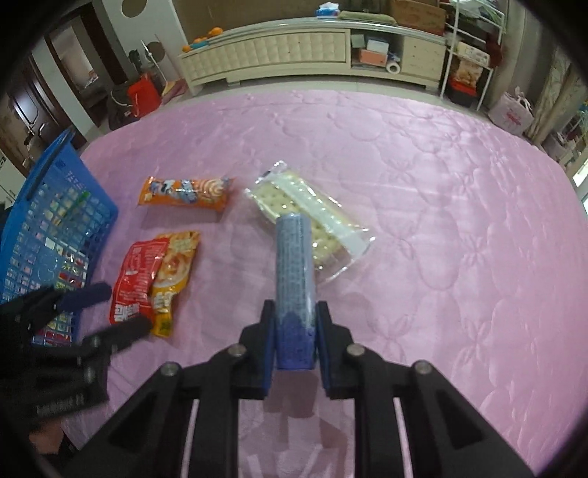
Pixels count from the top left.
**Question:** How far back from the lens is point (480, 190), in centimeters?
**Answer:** 16.6 centimeters

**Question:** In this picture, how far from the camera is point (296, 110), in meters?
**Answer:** 0.245 meters

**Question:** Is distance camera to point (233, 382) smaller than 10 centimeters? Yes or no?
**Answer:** yes

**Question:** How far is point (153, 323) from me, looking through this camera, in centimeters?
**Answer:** 14.2 centimeters

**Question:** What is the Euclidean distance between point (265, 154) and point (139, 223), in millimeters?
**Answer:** 156 millimeters

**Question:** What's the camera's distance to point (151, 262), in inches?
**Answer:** 6.3 inches

